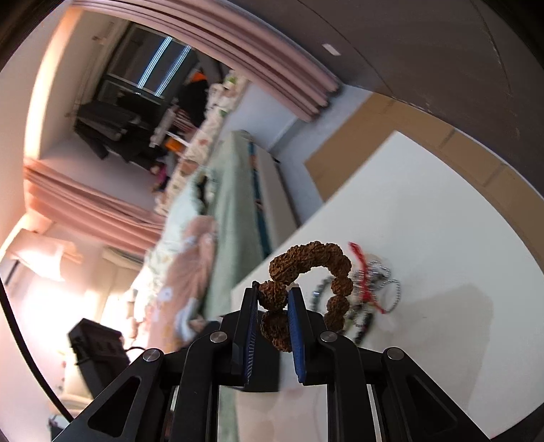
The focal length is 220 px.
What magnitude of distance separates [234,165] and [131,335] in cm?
143.2

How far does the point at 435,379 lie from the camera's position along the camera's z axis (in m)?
0.11

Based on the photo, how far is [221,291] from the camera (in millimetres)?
519

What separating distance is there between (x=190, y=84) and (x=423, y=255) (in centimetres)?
232.8

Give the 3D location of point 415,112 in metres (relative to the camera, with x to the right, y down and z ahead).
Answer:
(0.660, -0.517, 0.773)

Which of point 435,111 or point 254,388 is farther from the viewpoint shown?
point 435,111

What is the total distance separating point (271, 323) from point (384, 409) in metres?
0.08

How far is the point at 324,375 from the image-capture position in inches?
2.33

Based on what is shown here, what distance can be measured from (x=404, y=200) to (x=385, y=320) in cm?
13.5

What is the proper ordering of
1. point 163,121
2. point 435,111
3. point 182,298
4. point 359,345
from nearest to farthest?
point 359,345 < point 182,298 < point 435,111 < point 163,121

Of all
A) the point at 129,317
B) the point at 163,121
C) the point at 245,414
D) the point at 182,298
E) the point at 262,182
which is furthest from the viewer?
the point at 163,121

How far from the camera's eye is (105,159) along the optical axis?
6.770 ft

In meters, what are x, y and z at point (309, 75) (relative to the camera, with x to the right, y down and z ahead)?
(0.270, -1.061, 1.335)

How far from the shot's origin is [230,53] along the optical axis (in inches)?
44.86

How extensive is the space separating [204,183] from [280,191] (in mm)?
409

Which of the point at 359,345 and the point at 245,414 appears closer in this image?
the point at 359,345

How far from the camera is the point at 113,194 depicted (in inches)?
73.99

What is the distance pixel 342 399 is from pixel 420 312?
166 millimetres

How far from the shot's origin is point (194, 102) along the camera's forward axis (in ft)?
5.67

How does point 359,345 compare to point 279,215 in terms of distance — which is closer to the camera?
point 359,345

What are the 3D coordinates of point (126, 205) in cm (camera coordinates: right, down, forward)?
(-147.1, -18.7, 188.0)

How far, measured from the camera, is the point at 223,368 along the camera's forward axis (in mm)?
62

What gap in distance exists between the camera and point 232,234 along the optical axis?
26.18 inches
